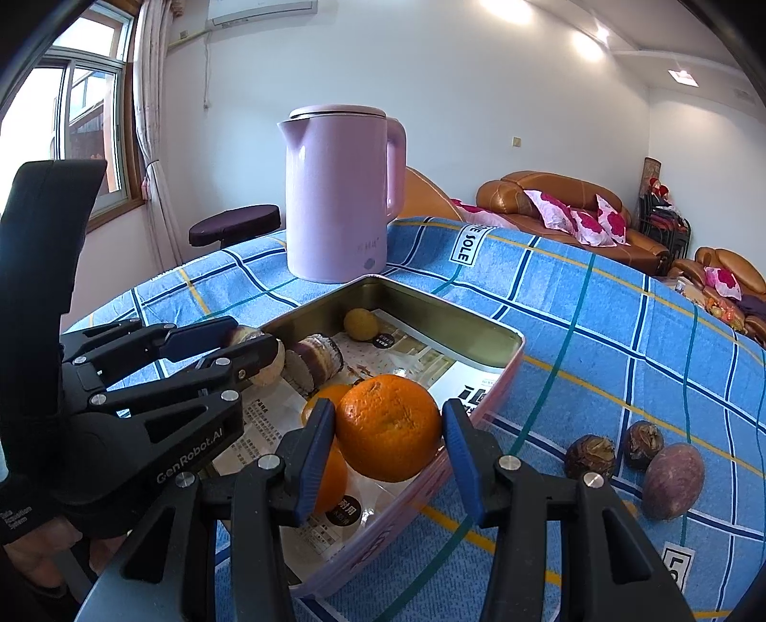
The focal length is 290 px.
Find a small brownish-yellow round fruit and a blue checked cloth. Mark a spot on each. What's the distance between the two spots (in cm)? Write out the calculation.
Small brownish-yellow round fruit: pixel (360, 322), depth ≈ 24.1 cm
Blue checked cloth: pixel (618, 350), depth ≈ 23.0 cm
Difference in the image plane ≈ 25.8 cm
Depth difference = 24.1 − 23.0 = 1.1 cm
Straight-line distance = √(difference in the image plane² + depth difference²) = √(25.8² + 1.1²) = 25.8 cm
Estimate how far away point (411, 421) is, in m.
0.106
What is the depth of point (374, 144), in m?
0.284
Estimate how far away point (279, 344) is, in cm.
16.5
